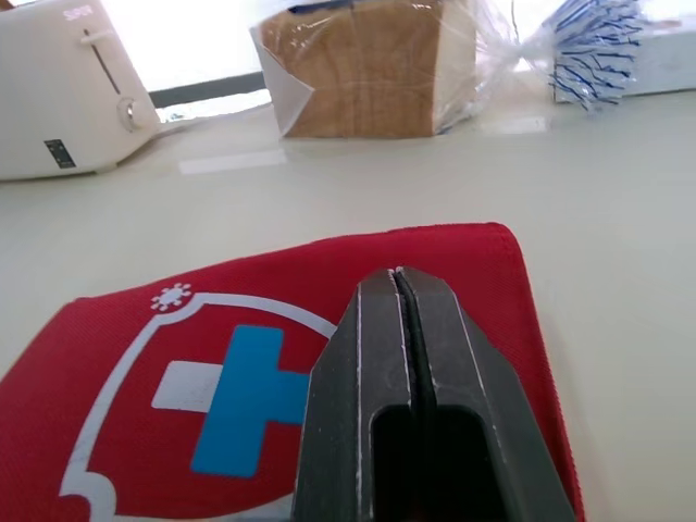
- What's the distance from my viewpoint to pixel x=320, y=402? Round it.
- Depth: 6 cm.
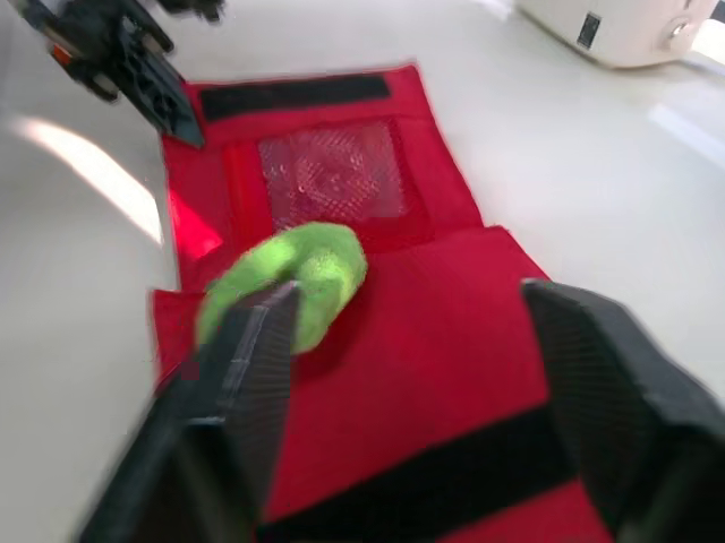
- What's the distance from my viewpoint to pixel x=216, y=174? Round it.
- Depth: 27 cm.
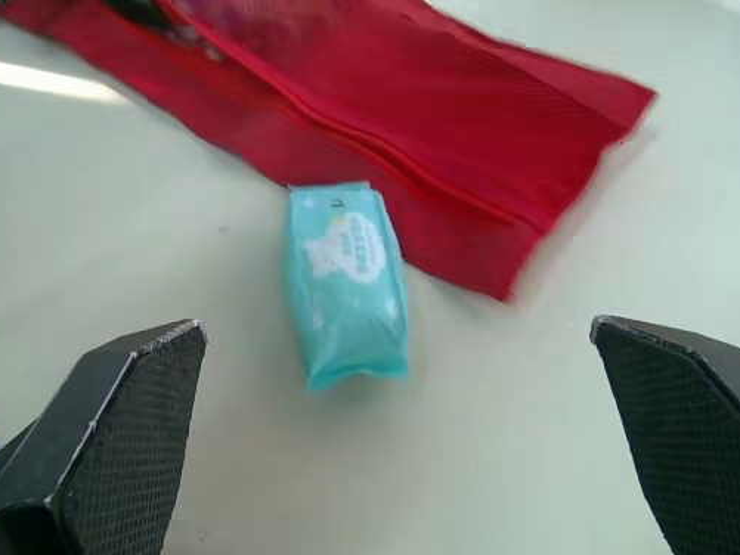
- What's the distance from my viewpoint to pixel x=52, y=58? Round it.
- Depth: 35 cm.
